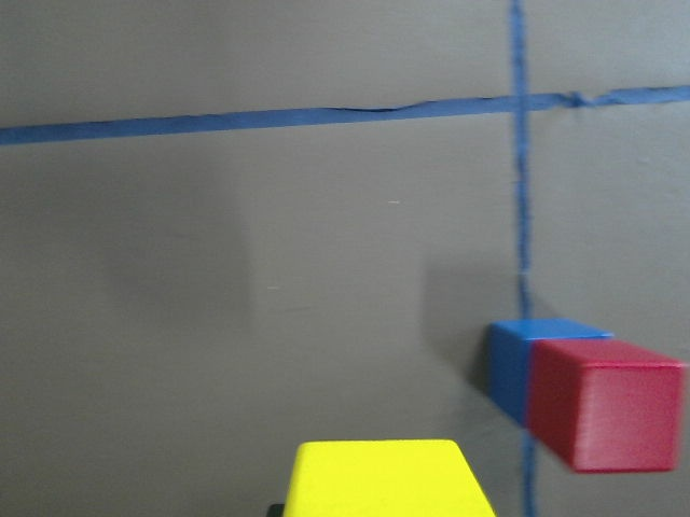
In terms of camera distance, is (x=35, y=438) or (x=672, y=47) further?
(x=672, y=47)

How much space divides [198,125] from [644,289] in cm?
29.4

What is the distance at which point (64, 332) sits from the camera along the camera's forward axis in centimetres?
29.1

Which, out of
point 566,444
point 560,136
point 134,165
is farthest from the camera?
point 560,136

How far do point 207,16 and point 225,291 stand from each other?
0.525 feet

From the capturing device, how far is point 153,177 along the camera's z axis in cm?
29.1

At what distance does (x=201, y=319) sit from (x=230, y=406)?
0.182 ft

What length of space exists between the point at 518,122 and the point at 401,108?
7.3 centimetres

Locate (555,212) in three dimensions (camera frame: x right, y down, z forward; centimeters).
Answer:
(13.1, -3.0, 31.3)

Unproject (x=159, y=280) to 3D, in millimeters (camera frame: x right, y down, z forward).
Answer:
(-109, 11, 295)

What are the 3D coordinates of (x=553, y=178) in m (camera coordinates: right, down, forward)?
(0.129, -0.052, 0.312)

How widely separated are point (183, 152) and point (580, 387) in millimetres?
243

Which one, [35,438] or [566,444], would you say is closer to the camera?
[566,444]

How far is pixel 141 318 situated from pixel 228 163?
0.10m

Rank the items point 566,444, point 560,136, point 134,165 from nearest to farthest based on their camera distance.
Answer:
1. point 566,444
2. point 134,165
3. point 560,136

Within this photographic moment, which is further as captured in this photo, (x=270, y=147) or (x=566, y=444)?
(x=270, y=147)

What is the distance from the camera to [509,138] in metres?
0.31

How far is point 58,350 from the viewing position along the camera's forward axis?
292 mm

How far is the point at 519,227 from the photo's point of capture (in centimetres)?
31.1

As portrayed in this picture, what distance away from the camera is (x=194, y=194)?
294 mm

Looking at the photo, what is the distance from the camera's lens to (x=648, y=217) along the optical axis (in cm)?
31.8

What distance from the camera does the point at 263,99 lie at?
294 millimetres

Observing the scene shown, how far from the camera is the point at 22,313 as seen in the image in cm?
28.9
